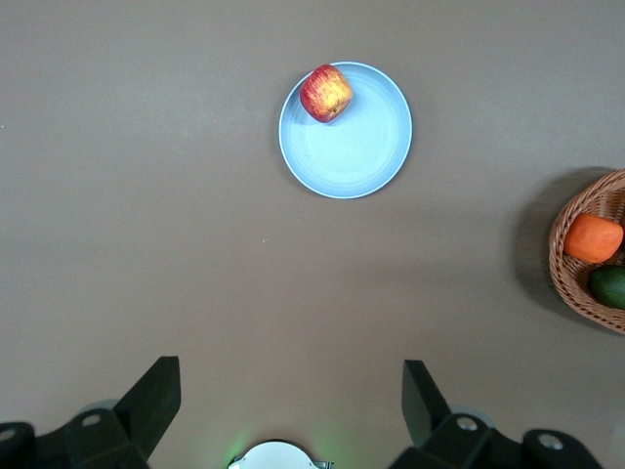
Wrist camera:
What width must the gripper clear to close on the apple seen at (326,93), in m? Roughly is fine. 0.07 metres
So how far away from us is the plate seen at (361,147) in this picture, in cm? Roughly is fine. 59 centimetres
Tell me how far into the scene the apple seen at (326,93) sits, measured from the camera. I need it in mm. 510 millimetres
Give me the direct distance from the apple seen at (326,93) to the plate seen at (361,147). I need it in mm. 111 millimetres
